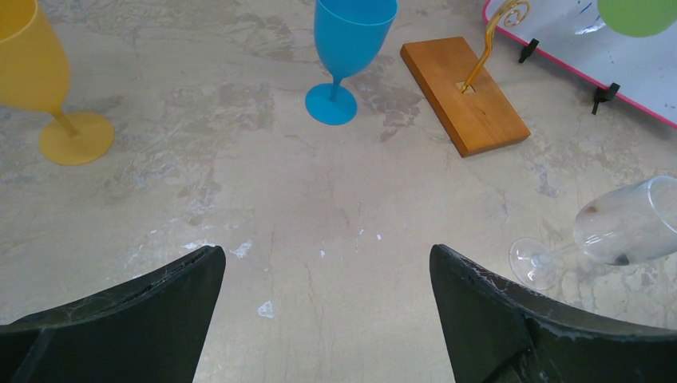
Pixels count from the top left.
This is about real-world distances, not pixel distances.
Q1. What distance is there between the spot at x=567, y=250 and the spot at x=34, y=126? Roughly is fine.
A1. roughly 674 millimetres

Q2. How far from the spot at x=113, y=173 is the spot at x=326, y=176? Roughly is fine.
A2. roughly 243 millimetres

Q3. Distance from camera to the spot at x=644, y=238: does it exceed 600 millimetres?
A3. no

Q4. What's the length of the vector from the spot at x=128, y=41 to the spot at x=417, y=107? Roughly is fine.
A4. roughly 420 millimetres

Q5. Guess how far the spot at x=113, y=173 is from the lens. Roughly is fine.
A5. roughly 384 millimetres

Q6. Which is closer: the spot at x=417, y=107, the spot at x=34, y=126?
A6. the spot at x=34, y=126

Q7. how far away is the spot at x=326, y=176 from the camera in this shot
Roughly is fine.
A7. roughly 434 millimetres

